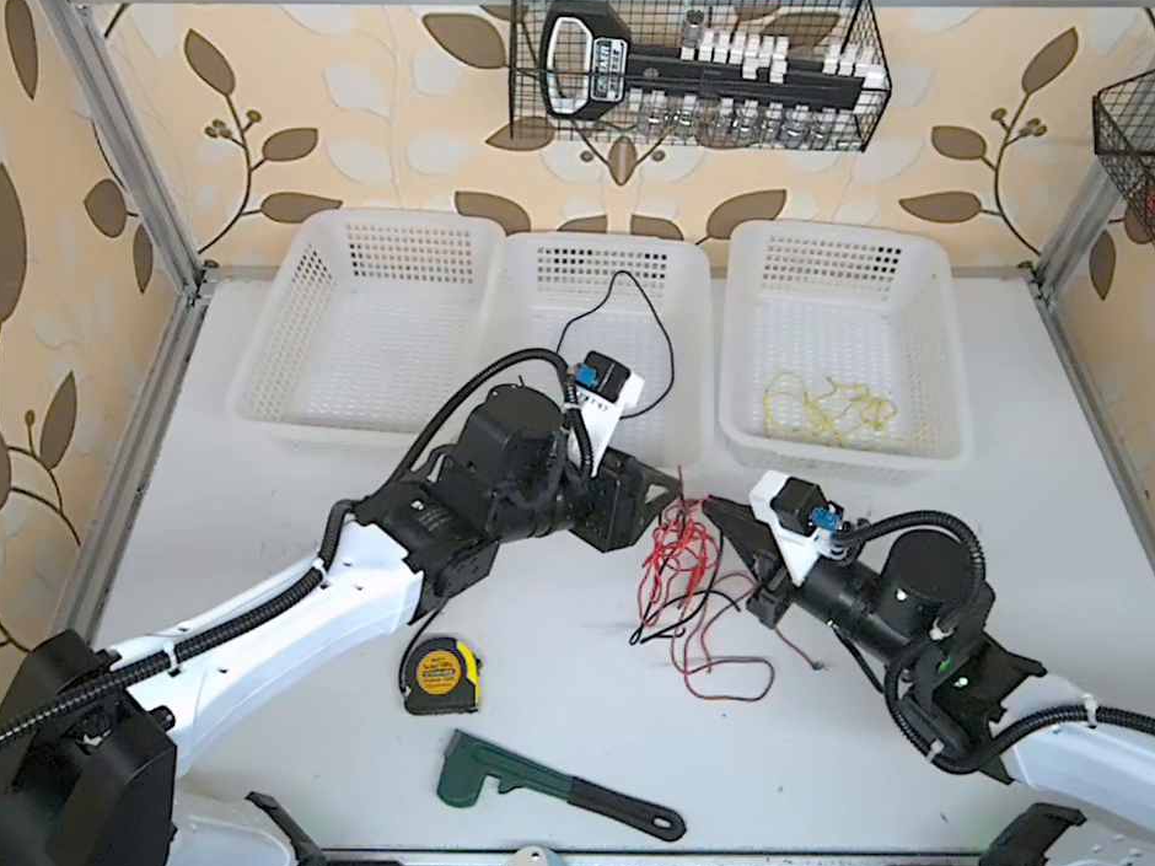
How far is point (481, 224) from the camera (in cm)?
113.6
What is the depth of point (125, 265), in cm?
114.7
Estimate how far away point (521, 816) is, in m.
0.813
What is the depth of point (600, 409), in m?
0.710
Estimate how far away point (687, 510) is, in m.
0.773
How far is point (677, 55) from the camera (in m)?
0.838
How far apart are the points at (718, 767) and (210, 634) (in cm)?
56.3
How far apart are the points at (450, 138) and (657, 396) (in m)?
0.401
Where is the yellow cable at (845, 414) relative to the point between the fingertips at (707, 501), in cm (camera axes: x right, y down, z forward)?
20.8, -5.9, 28.6
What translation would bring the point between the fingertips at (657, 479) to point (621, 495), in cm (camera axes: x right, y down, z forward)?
-3.9, -0.1, -10.4
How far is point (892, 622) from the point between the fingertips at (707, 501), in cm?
18.8
